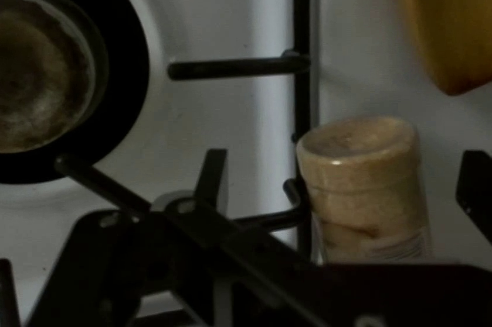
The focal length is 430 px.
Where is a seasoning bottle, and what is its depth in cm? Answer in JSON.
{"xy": [358, 153], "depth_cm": 14.6}
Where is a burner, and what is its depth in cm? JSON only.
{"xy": [65, 115], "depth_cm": 16.3}
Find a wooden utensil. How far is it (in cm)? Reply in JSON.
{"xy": [480, 3], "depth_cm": 17.3}
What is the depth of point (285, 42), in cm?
17.7
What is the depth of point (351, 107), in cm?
18.3
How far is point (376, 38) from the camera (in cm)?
17.8
